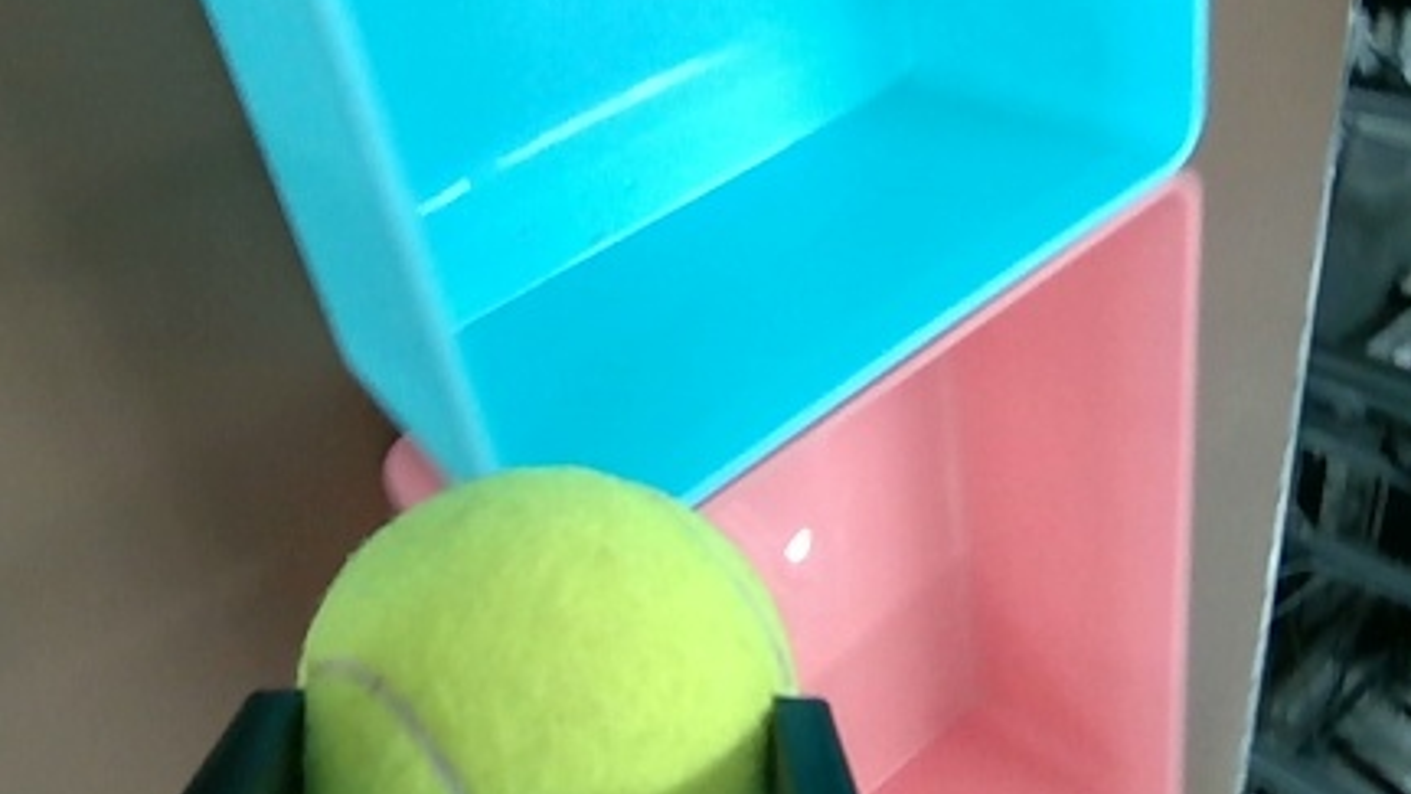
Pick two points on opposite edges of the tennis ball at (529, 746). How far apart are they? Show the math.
True size ≈ 5.4 cm
Opposite edges: (305, 746), (765, 746)
Size in pixels = 765 − 305 = 460 px
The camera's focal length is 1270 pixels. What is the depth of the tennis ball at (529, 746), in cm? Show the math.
Depth = focal length × true size ÷ size in pixels = 1270 × 5.4 ÷ 460 = 14.9 cm
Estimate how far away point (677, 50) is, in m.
0.371
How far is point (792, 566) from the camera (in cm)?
47.7
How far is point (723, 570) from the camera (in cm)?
15.8
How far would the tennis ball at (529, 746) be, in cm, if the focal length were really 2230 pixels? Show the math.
Depth = focal length × true size ÷ size in pixels = 2230 × 5.4 ÷ 460 = 26.2 cm
